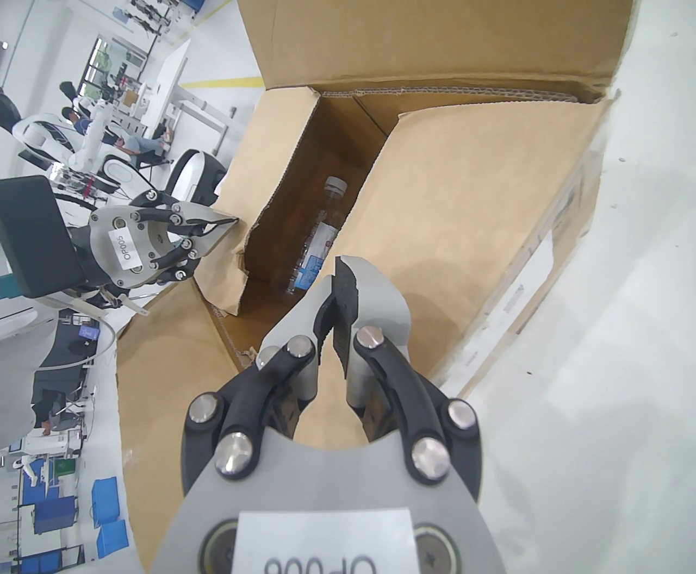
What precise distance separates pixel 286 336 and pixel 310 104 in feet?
0.702

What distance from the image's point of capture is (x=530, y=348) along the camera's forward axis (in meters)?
0.216

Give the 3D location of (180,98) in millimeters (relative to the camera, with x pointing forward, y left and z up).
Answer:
(1634, 1042, 1169)

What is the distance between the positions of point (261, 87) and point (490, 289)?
2.677 m

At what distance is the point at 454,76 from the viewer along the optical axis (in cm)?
12.6

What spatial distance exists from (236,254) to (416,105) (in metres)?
0.196

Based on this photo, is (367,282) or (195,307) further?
(195,307)

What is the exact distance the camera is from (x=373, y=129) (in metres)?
0.226

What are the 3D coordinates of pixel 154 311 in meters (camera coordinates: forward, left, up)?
(0.296, 0.214, -0.041)

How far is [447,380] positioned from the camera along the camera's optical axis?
135 mm

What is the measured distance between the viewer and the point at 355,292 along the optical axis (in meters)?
0.099

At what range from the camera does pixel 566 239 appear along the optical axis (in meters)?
0.151

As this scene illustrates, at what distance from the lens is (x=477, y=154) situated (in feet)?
0.408

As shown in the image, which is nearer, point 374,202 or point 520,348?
point 374,202

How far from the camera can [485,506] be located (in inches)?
8.27

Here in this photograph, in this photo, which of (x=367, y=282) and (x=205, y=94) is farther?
(x=205, y=94)

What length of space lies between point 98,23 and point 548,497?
7.755 meters

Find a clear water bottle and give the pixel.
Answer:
(322, 235)
